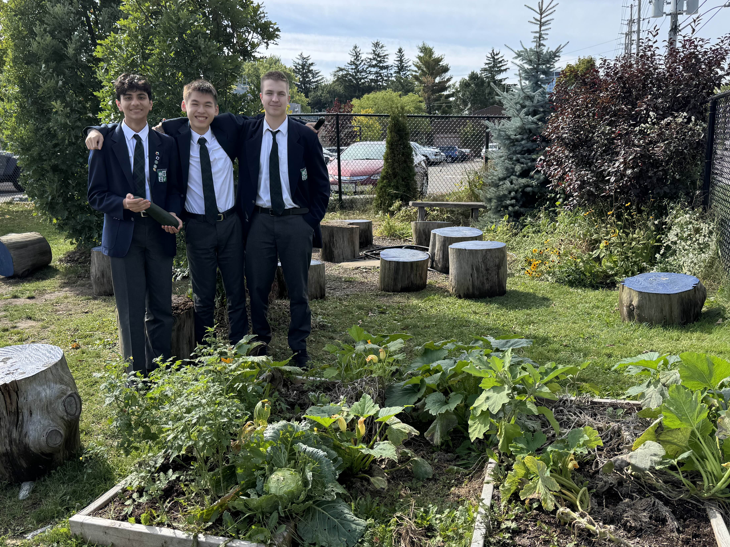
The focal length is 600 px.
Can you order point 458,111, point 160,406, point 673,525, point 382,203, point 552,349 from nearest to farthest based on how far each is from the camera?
point 673,525
point 160,406
point 552,349
point 382,203
point 458,111

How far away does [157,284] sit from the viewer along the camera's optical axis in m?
4.28

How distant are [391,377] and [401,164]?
8486mm

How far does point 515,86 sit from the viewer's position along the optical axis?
34.5 ft

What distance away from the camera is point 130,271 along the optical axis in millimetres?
4129

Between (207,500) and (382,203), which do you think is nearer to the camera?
(207,500)

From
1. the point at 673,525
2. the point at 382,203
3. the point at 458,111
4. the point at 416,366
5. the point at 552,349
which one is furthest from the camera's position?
the point at 458,111

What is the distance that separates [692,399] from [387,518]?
1587 millimetres

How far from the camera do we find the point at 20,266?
8.20m

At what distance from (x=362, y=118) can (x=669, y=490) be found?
19.6m

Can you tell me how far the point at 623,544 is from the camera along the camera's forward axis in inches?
99.7

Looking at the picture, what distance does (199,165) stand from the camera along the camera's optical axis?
170 inches

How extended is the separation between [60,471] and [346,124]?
2009cm

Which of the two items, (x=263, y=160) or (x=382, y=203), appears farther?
(x=382, y=203)

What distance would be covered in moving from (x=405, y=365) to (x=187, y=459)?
64.4 inches

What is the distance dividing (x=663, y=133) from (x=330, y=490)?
22.1 ft

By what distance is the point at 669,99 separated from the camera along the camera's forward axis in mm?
7920

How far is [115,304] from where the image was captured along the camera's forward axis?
201 inches

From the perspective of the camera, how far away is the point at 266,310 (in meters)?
4.82

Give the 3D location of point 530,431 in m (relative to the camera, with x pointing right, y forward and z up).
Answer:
(0.91, 3.25, -0.87)

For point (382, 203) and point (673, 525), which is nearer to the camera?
point (673, 525)

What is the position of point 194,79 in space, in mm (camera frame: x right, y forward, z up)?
(-1649, 5879, 1876)

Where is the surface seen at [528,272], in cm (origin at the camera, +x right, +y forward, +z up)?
(214, 782, 1)
